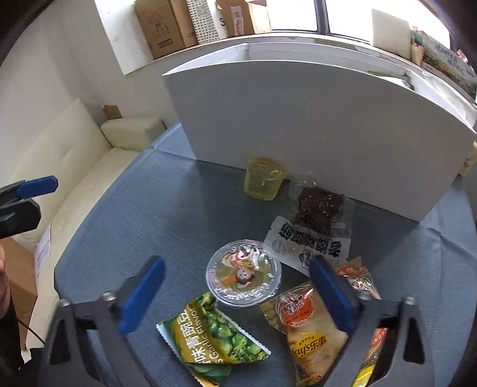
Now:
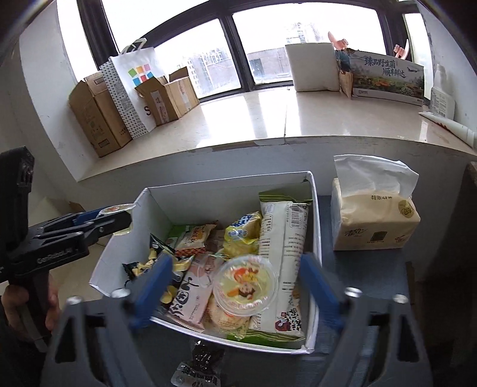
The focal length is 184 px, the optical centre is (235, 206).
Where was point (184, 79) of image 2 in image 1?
[262, 7]
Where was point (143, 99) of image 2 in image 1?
[220, 11]
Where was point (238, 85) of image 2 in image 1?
[315, 28]
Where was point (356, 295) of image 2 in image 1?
on the gripper
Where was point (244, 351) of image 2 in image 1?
[363, 208]
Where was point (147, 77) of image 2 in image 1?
out of view
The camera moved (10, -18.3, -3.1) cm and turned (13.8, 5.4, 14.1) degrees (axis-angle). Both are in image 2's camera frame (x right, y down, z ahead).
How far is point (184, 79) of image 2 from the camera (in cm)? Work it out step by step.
Match in image 1: (262, 7)
Lens distortion: too large to triangulate
Depth by eye ≈ 64.8 cm
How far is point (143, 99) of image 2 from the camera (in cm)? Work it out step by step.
Match in image 1: (220, 11)
Lens distortion: too large to triangulate
Depth by eye ≈ 60.2 cm
